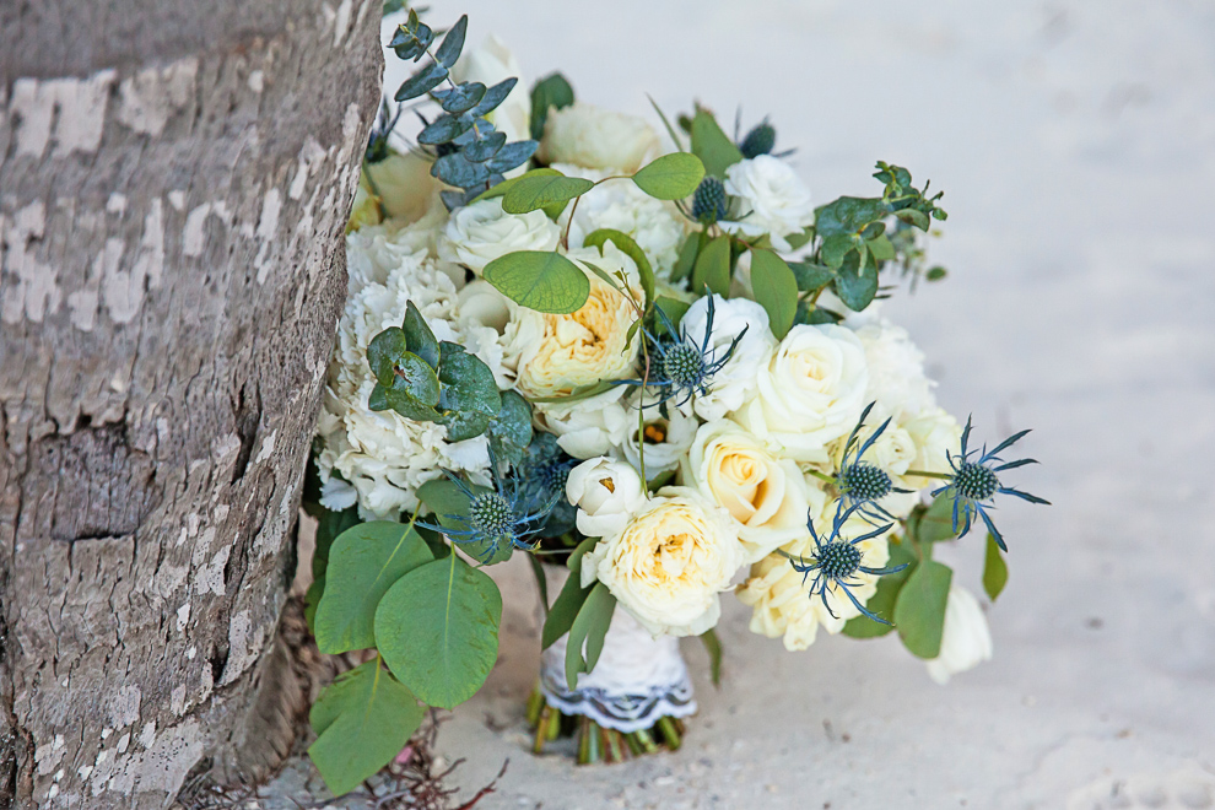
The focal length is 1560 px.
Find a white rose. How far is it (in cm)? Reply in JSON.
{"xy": [669, 563], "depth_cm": 65.3}
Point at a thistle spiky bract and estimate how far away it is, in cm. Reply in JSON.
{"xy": [498, 513], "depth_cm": 65.3}
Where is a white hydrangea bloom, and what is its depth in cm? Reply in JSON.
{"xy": [350, 384], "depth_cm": 66.9}
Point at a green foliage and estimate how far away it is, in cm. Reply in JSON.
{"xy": [441, 630], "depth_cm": 65.7}
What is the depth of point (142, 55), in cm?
52.7
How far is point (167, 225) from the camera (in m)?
0.550
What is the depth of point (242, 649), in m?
0.674
